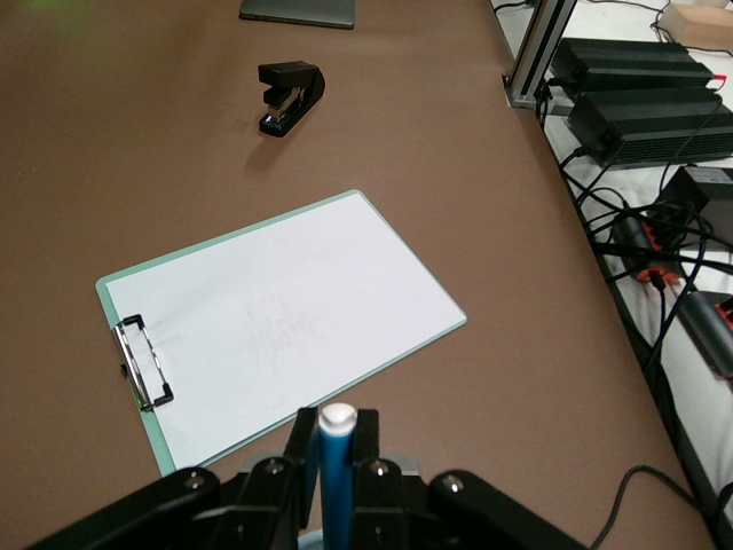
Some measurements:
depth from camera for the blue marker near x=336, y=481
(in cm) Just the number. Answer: 15
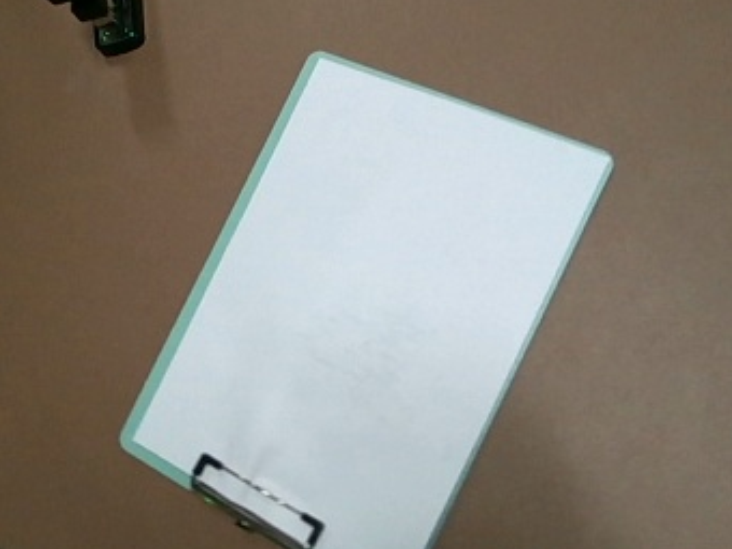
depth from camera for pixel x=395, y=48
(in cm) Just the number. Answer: 57
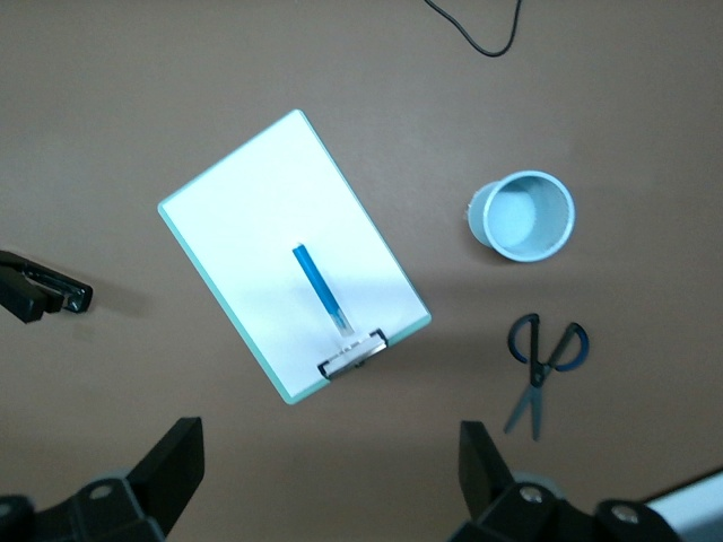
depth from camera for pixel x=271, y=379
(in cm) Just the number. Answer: 57
